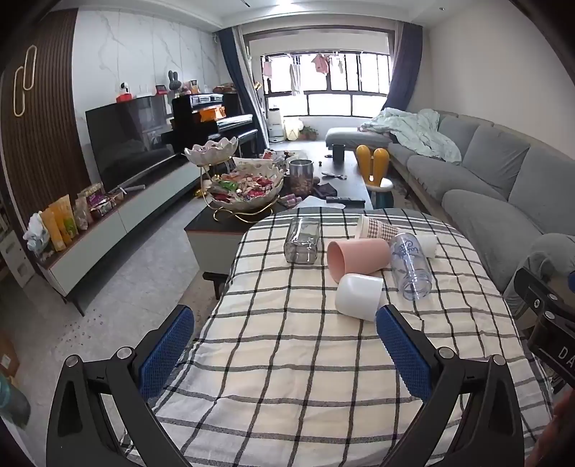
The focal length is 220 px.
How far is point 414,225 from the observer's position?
0.519 m

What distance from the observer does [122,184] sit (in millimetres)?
1421

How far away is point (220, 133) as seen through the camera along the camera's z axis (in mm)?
2171

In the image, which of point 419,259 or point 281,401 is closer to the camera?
point 281,401

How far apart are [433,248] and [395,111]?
278.4cm

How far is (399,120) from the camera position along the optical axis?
209.5 cm

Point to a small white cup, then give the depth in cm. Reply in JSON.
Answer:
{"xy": [427, 245], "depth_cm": 39.3}

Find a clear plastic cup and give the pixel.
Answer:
(410, 267)

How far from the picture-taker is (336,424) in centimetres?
19.3

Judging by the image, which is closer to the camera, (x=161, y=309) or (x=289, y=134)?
(x=161, y=309)

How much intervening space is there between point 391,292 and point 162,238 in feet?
5.386

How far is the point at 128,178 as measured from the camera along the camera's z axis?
1.486 m

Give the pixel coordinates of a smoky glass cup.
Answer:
(302, 241)

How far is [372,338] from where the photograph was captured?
0.290m

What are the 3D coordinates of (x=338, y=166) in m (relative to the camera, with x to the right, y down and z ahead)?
(0.331, -0.482, 1.282)

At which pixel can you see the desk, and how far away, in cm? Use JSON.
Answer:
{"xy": [287, 359], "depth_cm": 27.7}

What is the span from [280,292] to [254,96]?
11.742ft

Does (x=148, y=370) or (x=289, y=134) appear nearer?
(x=148, y=370)

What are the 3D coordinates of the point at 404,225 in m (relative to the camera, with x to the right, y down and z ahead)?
(0.314, -0.051, 0.521)

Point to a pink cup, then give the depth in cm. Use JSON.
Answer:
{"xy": [357, 258], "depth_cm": 35.6}

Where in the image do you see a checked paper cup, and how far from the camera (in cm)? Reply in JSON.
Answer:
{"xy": [377, 227], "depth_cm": 42.1}

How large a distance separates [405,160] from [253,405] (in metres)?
1.992

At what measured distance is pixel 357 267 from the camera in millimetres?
356
